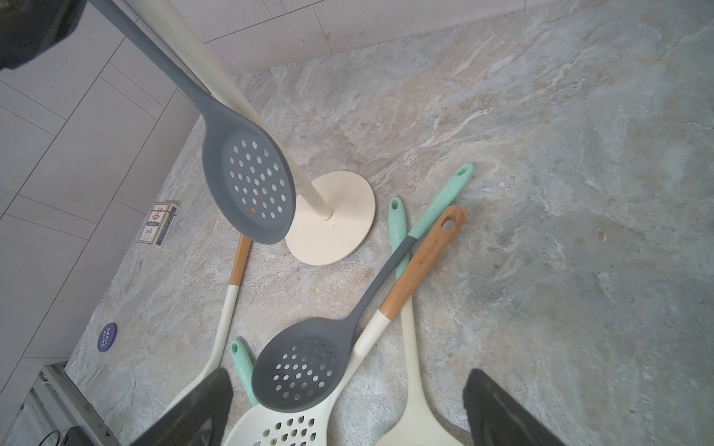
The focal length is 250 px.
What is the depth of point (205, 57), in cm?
18.0
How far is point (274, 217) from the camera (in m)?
0.23
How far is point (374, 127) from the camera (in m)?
0.39
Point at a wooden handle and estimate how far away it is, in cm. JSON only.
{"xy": [440, 237], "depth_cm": 25.0}
